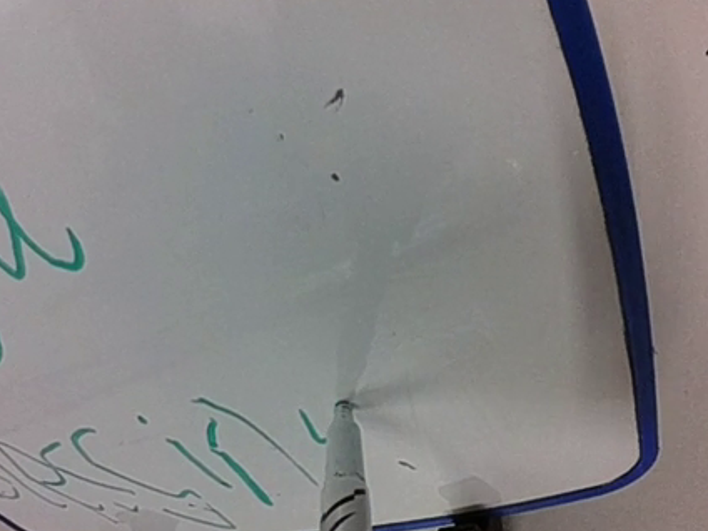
how far away is the marker at pixel <343, 503> from the camera in this shot
A rough figure will do.
105 millimeters
how far away is the whiteboard at pixel <329, 92> from the camera in this shot
A rough figure will do.
90 millimeters
how far away is pixel <15, 194> from the camera in this shot
A rough figure will do.
106 millimeters
how far away is pixel <364, 42> from the camera in this shot
A rough figure will do.
84 millimeters
how far away is pixel <531, 2> from the camera in this shot
A rough figure will do.
77 millimeters
how far away is pixel <505, 121> from the camera in this shot
A rough figure will do.
91 millimeters
